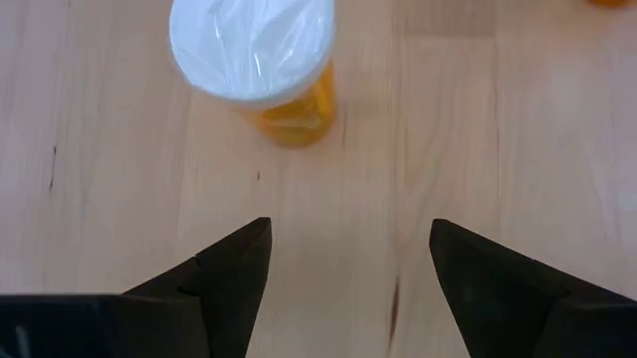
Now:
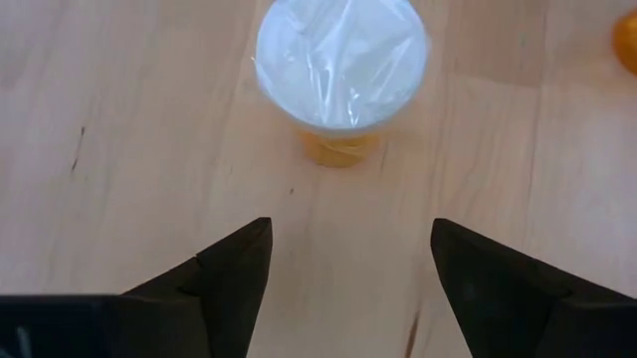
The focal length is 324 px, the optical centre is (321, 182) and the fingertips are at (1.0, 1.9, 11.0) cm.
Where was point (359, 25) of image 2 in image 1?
out of view
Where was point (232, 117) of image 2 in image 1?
[190, 115]
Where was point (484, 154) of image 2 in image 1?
[444, 115]
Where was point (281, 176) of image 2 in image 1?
[245, 164]
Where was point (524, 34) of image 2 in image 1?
out of view
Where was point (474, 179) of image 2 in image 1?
[437, 143]
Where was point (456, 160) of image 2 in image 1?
[416, 125]
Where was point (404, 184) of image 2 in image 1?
[367, 156]
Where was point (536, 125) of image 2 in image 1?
[496, 77]
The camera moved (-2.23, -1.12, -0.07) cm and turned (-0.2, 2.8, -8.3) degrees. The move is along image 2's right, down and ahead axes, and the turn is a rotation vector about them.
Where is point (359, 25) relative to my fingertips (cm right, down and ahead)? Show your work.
Match in image 1: out of view, so can't triangulate
Depth ≈ 8.6 cm
Right of the camera = (x - centre x) · depth / focal length = (359 - 321) · 8.6 / 324 = 1.0 cm
Down from the camera = (y - centre y) · depth / focal length = (25 - 182) · 8.6 / 324 = -4.2 cm
From the fingertips = (right, down, depth) - fingertips = (1.0, -4.2, 8.6) - (1.0, 1.9, 11.0) = (0.0, -6.1, -2.4) cm
If I closed now, would that point be between the fingertips? no
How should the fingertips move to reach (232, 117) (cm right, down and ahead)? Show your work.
Match in image 1: (190, 115)
Lens distortion: small
With the camera's turn undone = (190, 115) rotated by (0.2, -2.8, 8.3) degrees = (183, 93)
Shift in x = 183 - 232 = -49 px
Pixels from centre = 183 - 321 = -138 px
Depth = (focal length · move right - pixels from centre · move ahead) / shift = (324 · (-2.23) - (-138) · (-0.07)) / (-49) = (-722.52 - 9.66) / (-49) = -732.18 / (-49) = 14.9 cm
Right of the camera = (x - centre x) · depth / focal length = (232 - 321) · 14.9 / 324 = -4.1 cm
Down from the camera = (y - centre y) · depth / focal length = (117 - 182) · 14.9 / 324 = -3.0 cm
From the fingertips = (right, down, depth) - fingertips = (-4.1, -3.0, 14.9) - (1.0, 1.9, 11.0) = (-5.1, -4.9, 3.9) cm
If I closed now, would that point be between the fingertips? no
